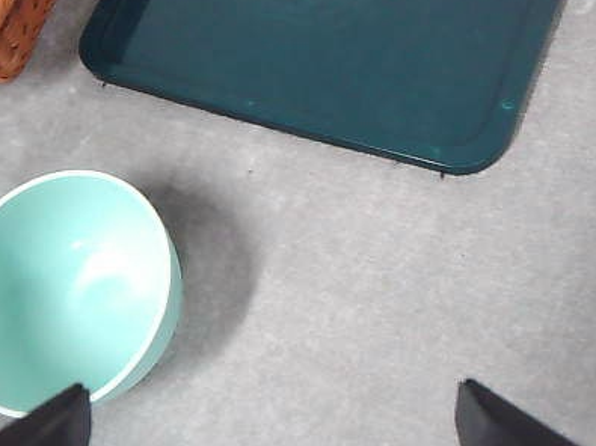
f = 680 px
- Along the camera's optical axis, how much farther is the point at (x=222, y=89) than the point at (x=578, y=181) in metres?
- Roughly 0.062 metres
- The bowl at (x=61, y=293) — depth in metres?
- Roughly 0.374 metres
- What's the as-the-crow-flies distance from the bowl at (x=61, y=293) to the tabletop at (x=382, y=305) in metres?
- Roughly 0.178 metres
